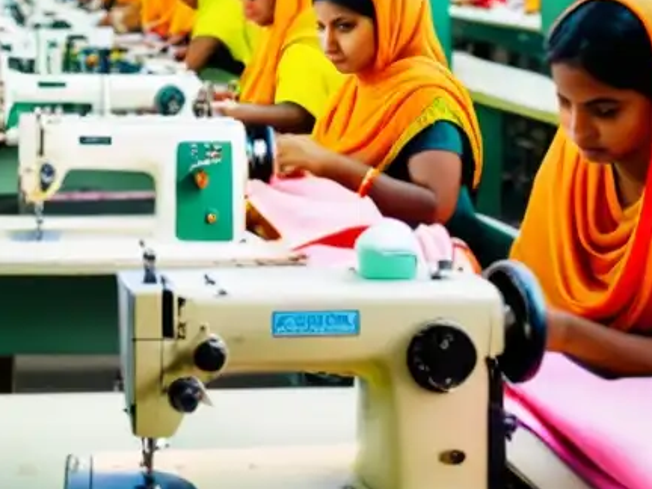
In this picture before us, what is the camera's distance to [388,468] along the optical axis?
1.53m

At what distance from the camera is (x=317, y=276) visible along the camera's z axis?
1.58 m

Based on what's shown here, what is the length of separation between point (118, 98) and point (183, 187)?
0.90m

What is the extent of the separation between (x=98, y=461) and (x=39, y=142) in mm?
1176

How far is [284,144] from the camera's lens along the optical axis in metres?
2.94

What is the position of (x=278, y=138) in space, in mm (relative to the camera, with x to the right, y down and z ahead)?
(-102, -227, 3041)

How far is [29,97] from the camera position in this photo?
11.5 ft

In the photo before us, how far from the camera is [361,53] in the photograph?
9.70ft

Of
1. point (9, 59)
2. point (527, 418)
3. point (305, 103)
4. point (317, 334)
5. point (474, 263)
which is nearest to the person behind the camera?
point (317, 334)

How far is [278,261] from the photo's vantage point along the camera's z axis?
2542 mm

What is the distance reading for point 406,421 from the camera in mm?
1519

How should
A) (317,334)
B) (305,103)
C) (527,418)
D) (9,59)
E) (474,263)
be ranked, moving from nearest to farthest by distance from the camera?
(317,334) < (527,418) < (474,263) < (305,103) < (9,59)

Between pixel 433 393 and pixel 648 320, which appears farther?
pixel 648 320

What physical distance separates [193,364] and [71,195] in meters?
3.53

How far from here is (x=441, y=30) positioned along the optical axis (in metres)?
7.26

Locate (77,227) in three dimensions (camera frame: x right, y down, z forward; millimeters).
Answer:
(-517, -35, 2941)

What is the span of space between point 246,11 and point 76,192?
1161 millimetres

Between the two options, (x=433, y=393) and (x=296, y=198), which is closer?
(x=433, y=393)

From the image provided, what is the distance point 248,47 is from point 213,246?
3.23m

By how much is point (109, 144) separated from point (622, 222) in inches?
40.2

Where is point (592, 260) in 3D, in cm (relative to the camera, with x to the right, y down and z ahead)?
(38, 2, 209)

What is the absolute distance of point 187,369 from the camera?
1.50 meters

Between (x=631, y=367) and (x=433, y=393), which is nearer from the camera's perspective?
(x=433, y=393)
